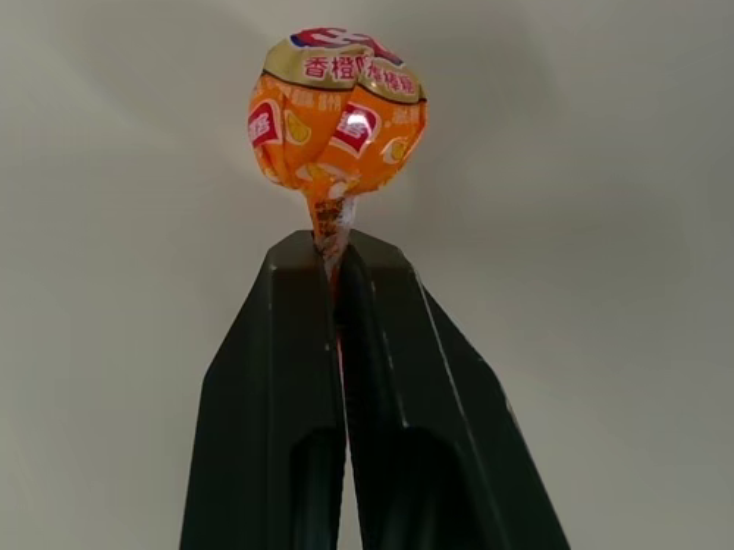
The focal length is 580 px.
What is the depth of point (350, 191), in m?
0.087
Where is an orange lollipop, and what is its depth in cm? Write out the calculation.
Pixel: (335, 131)
Endpoints: (252, 93), (388, 180)
Size in the image = √((388 - 252)² + (180 - 93)²) = 161 px
Actual size ≈ 2.5 cm
Distance = focal length × actual size / size in the image = 580 × 2.5 / 161 = 9.0 cm
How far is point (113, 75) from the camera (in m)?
0.117
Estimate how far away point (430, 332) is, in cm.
6.9
